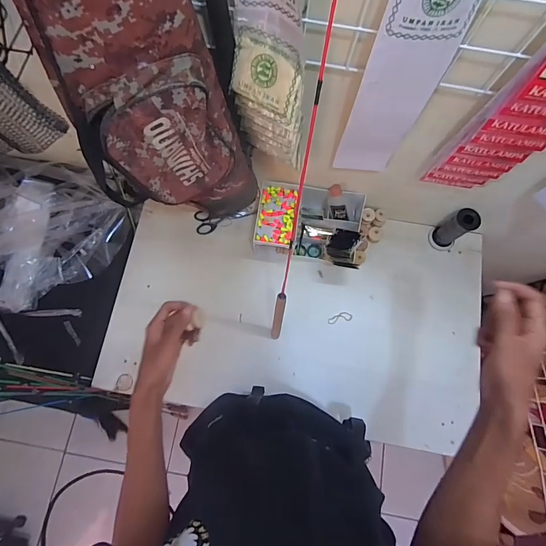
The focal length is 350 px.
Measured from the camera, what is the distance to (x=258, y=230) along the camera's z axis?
0.757 metres

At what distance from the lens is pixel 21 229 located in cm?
79.5

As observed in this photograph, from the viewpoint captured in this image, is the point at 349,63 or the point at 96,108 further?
the point at 349,63

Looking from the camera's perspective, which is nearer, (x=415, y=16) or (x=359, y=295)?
(x=415, y=16)

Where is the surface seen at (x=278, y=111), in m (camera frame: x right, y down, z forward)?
(0.006, -0.212, 0.457)

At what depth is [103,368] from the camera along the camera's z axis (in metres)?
0.766

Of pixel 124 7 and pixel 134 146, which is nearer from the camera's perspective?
pixel 124 7

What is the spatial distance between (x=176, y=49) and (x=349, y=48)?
0.211 meters

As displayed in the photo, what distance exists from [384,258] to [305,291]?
0.201 m

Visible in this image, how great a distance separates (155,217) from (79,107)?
461 millimetres

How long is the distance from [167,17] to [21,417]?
166.9 cm

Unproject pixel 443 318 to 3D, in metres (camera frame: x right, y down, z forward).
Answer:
(0.393, 0.105, 0.836)

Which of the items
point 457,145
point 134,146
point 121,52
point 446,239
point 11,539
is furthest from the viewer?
point 11,539

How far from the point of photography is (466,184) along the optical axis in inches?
25.10

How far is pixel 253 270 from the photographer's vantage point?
31.82 inches

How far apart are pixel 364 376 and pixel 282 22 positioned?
2.167 feet

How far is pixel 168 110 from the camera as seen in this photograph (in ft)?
1.303

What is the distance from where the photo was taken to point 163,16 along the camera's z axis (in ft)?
1.063

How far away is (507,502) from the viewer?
3.603ft

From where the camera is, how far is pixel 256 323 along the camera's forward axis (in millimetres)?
798

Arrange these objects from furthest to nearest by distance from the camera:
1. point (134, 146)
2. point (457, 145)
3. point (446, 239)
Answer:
point (446, 239), point (457, 145), point (134, 146)

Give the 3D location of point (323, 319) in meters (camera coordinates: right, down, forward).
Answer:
(0.113, 0.104, 0.805)

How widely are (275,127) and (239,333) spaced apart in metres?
0.467
